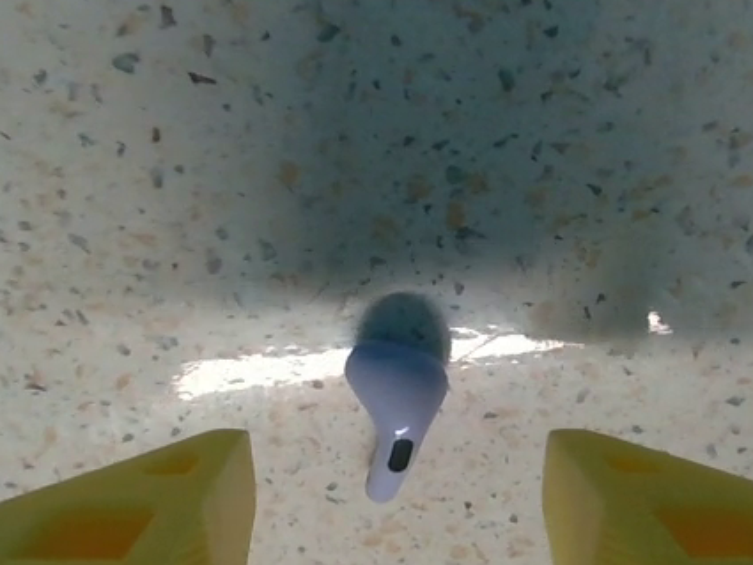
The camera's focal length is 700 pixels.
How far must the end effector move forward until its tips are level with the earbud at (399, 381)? 0.7 in.
